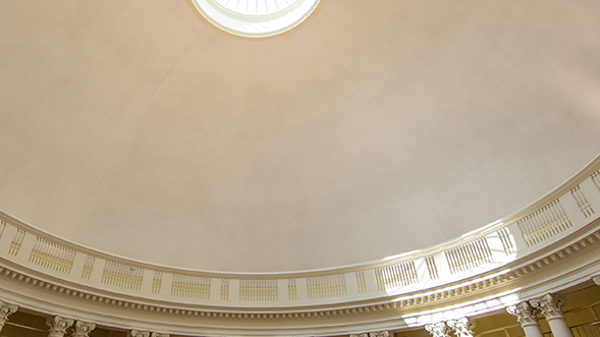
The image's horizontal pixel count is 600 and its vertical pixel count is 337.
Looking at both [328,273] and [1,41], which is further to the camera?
[328,273]

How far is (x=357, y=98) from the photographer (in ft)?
72.8

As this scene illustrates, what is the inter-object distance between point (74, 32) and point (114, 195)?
7.30 meters

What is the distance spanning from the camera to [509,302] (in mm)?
18820

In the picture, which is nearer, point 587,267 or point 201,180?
point 587,267

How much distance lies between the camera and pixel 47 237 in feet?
63.4

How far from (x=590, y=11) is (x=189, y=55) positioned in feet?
47.5

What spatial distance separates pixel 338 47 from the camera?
69.8 feet

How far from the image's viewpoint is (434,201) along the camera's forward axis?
22.5 m

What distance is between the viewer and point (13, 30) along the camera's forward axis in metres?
17.0

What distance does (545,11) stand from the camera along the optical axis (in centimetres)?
1775

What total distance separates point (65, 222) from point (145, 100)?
607 centimetres

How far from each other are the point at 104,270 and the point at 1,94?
8202mm

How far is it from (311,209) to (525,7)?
478 inches

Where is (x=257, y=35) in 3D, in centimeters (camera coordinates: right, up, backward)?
(-192, 575, -2107)

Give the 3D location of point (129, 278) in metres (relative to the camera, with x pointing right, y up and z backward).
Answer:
(-7.36, -4.63, -21.41)

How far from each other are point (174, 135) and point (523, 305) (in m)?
14.8

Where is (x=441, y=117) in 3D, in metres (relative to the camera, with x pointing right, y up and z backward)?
(5.64, 2.19, -21.36)

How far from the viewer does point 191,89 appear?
21.5 meters

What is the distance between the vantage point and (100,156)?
20888mm
